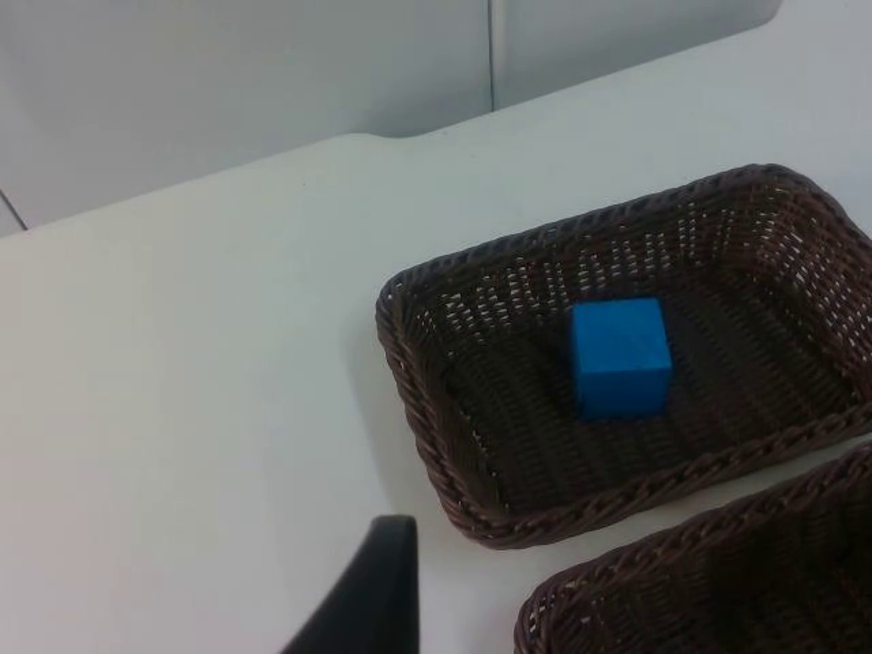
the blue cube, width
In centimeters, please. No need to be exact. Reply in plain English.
From the image, the width of the blue cube is estimated at 5 centimeters.
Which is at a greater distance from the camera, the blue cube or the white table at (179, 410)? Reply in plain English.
Given the blue cube and the white table, the farther one from the lens is the white table.
